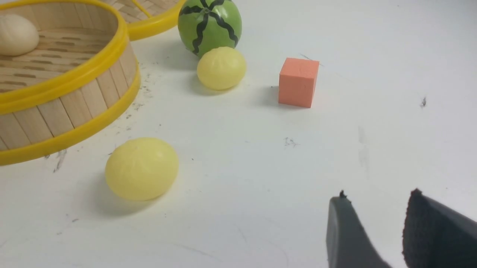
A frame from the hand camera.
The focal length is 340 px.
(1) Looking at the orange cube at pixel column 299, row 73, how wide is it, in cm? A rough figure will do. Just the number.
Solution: 4
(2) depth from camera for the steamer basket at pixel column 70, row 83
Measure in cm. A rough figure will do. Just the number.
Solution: 29
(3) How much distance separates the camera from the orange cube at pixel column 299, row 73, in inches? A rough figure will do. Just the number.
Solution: 13
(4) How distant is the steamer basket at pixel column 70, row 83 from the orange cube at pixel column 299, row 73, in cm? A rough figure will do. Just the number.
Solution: 20
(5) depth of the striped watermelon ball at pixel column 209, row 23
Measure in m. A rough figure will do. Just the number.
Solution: 0.37
